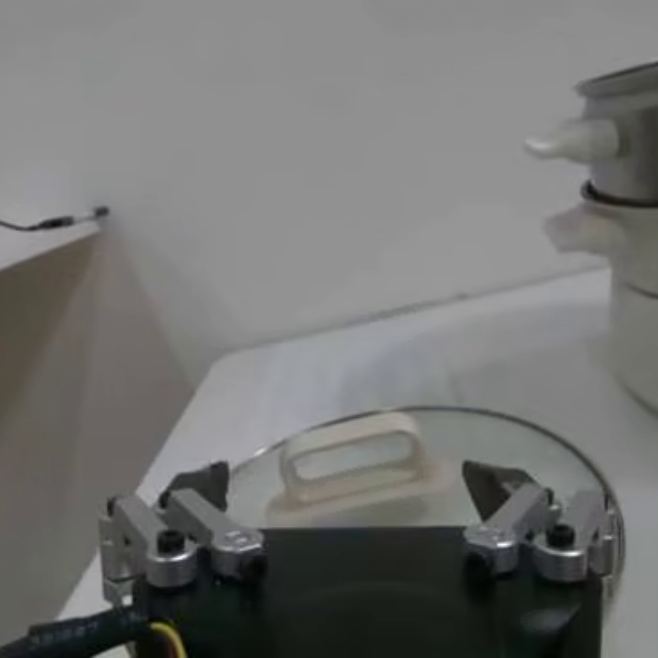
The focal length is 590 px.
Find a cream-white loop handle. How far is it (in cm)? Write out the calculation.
Pixel: (337, 437)
Edges: (344, 423), (359, 493)
Apparent span = sqrt((359 - 344)**2 + (493 - 423)**2) = 72 px
Real span ~ 4.3 cm
Distance from the camera = focal length * real span / apparent span = 590 * 4.3 / 72 = 35.2 cm
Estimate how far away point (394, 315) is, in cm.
73.7
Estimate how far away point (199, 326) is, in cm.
76.3
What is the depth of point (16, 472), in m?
0.85
